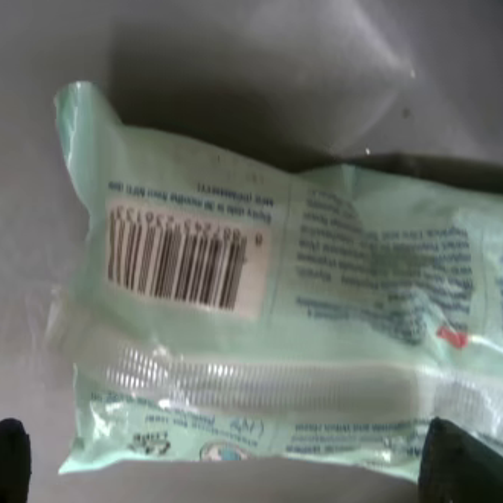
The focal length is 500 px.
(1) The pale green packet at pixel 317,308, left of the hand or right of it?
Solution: Pretty sure it's right.
